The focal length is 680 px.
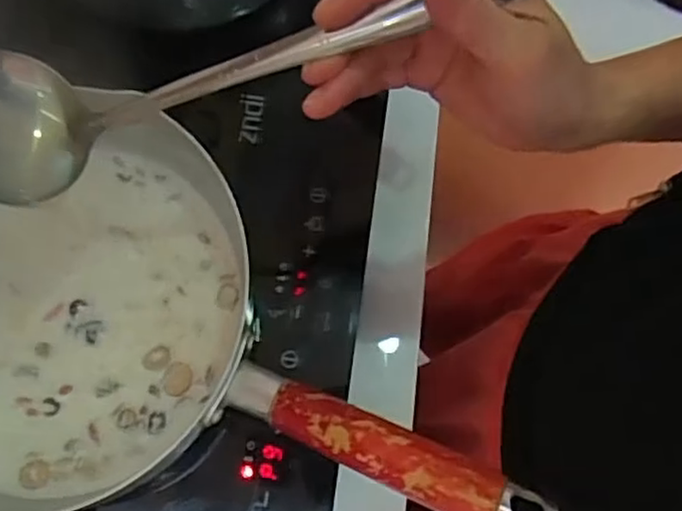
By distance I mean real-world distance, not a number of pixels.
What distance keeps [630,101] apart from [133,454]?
0.307 metres

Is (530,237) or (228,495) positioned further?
(530,237)

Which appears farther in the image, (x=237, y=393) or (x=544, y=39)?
(x=237, y=393)

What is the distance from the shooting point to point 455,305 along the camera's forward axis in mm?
685

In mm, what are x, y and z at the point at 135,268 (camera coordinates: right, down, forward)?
(-125, 8, 406)

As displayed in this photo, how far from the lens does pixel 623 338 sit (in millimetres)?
466

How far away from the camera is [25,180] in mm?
287

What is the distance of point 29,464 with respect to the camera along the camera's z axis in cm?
36.6

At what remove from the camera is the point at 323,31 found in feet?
0.911

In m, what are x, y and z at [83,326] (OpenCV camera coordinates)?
(-0.152, 0.042, 0.392)

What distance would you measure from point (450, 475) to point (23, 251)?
0.914 ft

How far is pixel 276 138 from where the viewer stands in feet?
1.545

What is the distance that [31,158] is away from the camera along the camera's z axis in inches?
11.29

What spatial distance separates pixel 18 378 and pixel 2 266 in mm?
70

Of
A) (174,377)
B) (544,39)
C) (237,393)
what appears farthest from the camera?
(174,377)

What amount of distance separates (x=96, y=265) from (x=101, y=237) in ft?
0.059

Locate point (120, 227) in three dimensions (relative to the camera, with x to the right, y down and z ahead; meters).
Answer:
(-0.137, -0.017, 0.413)

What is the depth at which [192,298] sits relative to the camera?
1.324 ft

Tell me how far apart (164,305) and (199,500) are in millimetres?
113

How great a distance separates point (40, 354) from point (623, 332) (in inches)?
14.47

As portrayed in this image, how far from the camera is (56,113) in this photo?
0.300 m

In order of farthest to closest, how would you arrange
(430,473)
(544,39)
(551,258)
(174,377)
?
(551,258)
(174,377)
(430,473)
(544,39)

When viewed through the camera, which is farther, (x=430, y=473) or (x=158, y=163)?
(x=158, y=163)
